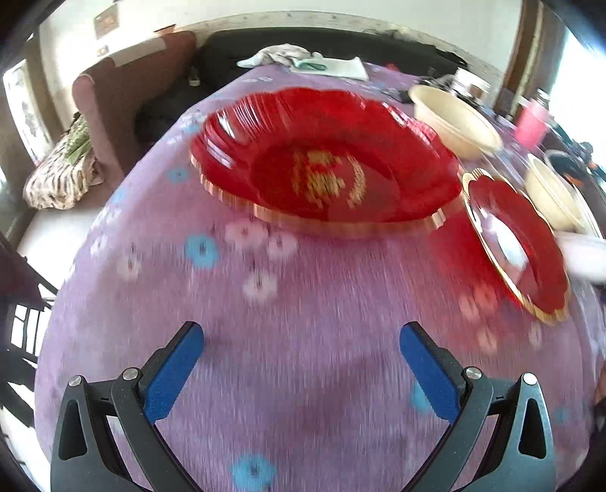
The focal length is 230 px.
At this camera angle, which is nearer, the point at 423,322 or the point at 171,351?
the point at 171,351

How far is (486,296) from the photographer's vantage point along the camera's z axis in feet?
0.444

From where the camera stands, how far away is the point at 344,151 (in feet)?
0.699

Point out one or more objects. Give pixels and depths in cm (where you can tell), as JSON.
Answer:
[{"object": "large red plate", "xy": [326, 167], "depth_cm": 19.7}, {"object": "smaller red plate", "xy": [515, 242]}, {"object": "armchair", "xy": [125, 98]}]

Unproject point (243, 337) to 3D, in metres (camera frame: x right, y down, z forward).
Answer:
(-0.031, 0.044, 0.115)

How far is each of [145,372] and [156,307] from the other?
2.48 inches

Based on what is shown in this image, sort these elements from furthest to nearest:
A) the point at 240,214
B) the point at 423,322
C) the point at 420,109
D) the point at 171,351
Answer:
the point at 420,109 > the point at 240,214 > the point at 423,322 > the point at 171,351

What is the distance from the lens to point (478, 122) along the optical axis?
0.789 feet

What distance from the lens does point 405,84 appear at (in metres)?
0.408

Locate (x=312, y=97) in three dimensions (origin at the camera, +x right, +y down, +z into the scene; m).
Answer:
(0.011, -0.165, 0.204)

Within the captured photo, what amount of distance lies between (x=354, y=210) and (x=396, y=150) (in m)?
0.087

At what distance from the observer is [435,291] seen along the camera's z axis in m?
0.136

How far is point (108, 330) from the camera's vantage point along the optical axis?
102 millimetres

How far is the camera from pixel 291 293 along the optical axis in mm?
131

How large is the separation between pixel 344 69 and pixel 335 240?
0.520m

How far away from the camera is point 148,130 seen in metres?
0.908

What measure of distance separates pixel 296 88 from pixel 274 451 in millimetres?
293

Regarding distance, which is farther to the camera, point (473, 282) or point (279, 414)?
point (473, 282)
